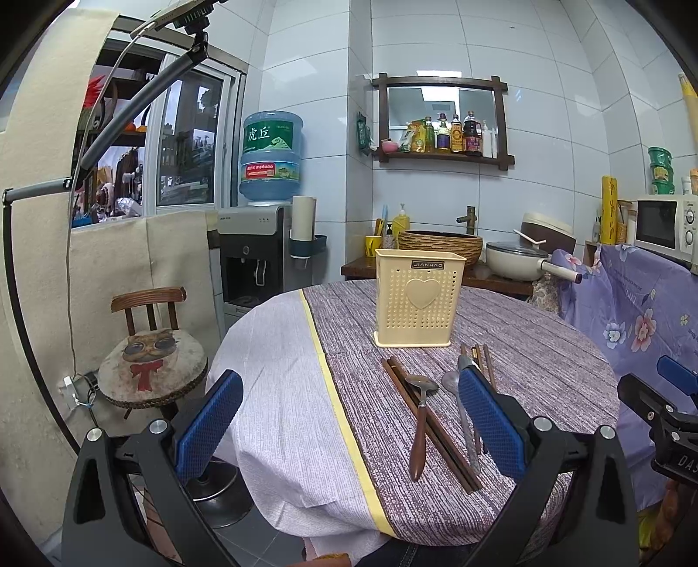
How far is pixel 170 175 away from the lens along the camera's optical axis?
0.823 m

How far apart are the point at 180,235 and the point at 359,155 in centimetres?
88.2

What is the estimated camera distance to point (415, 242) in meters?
1.036

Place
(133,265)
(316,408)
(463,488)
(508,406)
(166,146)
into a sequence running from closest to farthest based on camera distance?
(508,406) < (463,488) < (316,408) < (133,265) < (166,146)

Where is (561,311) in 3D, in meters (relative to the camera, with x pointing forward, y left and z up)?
(0.776, -0.795, -0.069)

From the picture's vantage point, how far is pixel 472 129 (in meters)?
1.058

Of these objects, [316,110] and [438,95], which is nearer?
[316,110]

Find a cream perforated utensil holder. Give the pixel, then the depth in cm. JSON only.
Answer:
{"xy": [418, 304], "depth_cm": 41.5}

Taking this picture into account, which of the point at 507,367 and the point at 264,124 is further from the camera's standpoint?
the point at 264,124

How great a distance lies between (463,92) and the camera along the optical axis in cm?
108.1

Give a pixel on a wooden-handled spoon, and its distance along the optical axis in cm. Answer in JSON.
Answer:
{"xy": [419, 425], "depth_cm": 25.7}

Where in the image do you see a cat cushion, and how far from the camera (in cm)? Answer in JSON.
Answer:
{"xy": [151, 362], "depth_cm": 50.1}

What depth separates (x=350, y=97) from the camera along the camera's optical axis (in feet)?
3.202

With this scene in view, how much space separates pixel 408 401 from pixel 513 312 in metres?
0.462

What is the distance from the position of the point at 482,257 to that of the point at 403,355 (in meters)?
1.079

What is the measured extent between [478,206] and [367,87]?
89.4 centimetres

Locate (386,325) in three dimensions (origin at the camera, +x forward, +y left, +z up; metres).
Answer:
(0.429, -0.059, -0.052)

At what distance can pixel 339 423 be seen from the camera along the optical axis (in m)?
0.266

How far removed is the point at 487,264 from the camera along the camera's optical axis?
999mm

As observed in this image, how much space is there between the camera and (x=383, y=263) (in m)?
0.395
